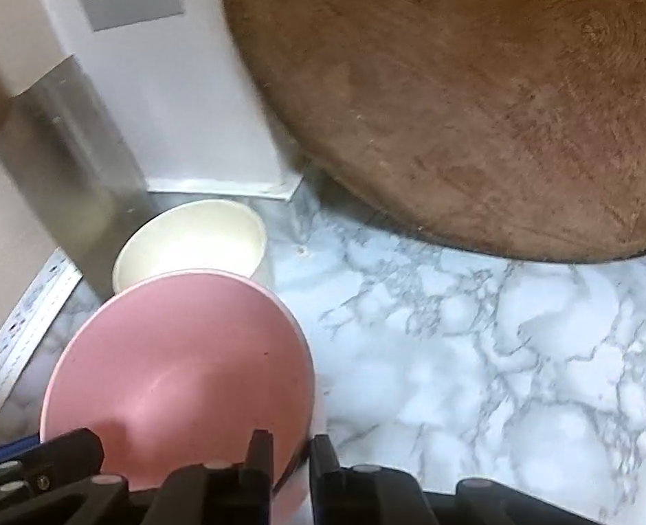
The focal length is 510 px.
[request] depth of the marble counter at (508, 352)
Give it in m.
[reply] 0.325
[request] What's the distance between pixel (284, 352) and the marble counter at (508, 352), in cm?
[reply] 20.2
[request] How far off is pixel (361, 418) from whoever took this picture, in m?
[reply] 0.309
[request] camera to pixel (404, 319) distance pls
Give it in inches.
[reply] 14.0
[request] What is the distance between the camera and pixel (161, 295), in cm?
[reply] 19.1
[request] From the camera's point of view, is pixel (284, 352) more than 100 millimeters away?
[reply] Yes.
